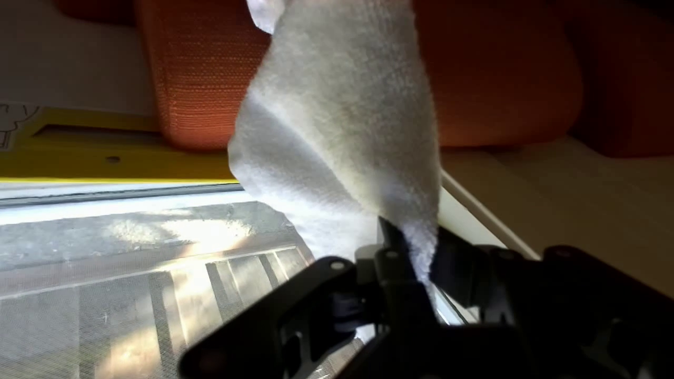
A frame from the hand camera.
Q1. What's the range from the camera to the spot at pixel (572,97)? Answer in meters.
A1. Maybe 0.538 m.

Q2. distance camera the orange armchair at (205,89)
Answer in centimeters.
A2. Roughly 30.5 cm from the viewpoint.

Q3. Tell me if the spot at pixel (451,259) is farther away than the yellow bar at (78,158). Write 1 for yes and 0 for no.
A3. 0

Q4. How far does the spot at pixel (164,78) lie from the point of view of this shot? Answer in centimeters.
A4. 29.7 cm.

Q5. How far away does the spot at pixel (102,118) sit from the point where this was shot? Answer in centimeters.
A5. 33.1 cm, roughly.

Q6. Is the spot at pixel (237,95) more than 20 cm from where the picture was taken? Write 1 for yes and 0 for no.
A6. 1

